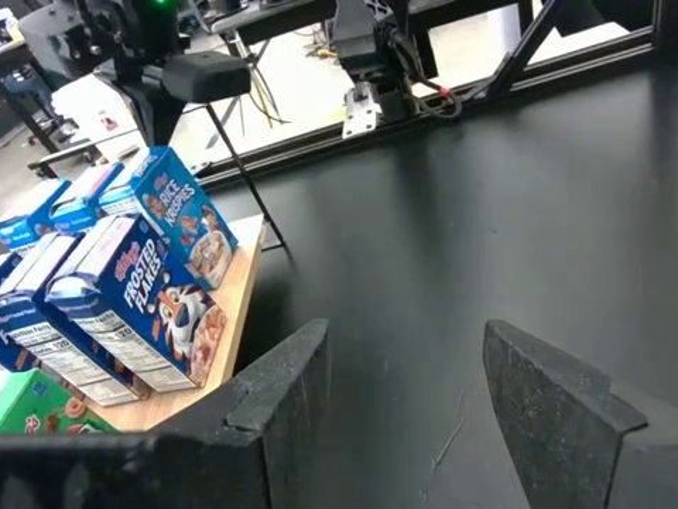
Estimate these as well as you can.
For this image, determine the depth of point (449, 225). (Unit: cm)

46.4 cm

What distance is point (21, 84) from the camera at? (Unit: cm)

362.1 cm

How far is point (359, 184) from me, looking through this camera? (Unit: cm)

58.6 cm

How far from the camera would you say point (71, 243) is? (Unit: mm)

326 mm

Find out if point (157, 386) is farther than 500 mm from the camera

Nope

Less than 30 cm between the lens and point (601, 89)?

Nope

